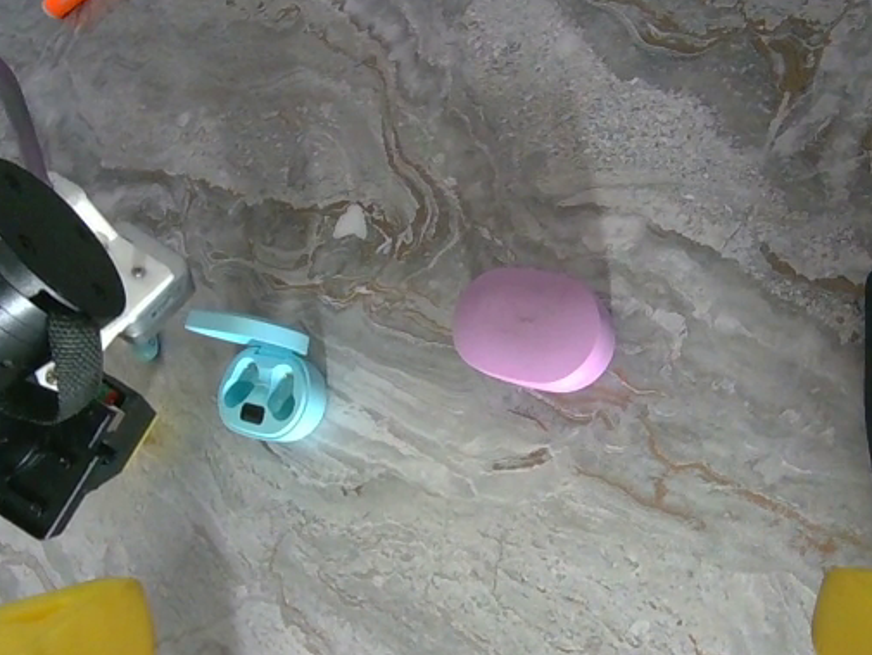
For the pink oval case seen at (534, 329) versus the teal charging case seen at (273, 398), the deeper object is the teal charging case.
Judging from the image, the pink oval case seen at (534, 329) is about 5.9 cm long.
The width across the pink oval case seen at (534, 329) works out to 4.1 cm.
